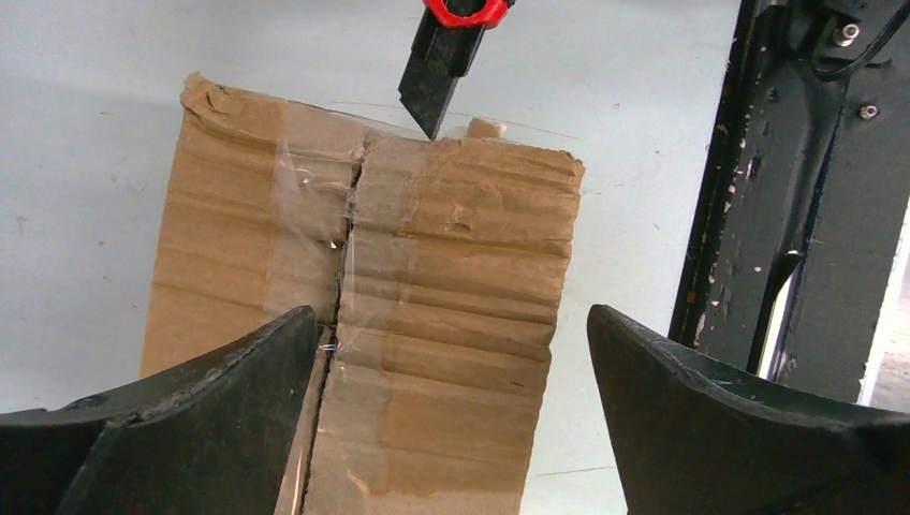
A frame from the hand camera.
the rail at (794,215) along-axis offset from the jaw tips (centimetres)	15.1
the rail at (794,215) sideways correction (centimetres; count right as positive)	+24.5
